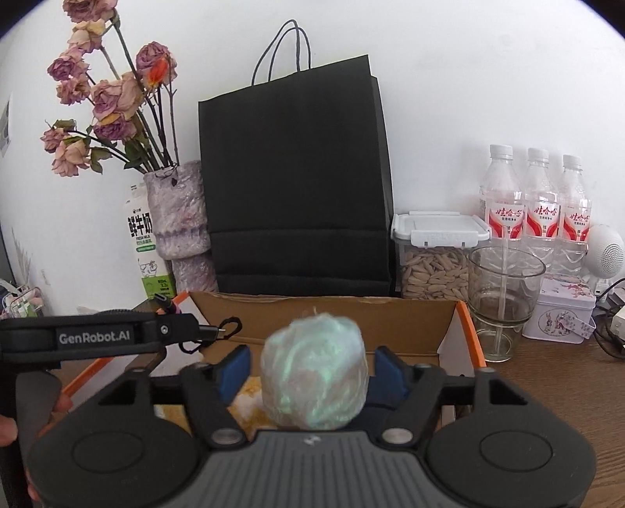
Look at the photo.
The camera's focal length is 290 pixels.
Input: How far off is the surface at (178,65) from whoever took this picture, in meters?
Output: 0.399 m
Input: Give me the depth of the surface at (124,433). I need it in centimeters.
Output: 4.8 cm
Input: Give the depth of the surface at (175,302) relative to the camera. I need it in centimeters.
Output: 33.1 cm
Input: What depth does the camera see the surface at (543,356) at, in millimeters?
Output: 247 mm
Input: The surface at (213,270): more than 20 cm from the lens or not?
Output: yes
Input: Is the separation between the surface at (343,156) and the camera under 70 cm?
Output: yes
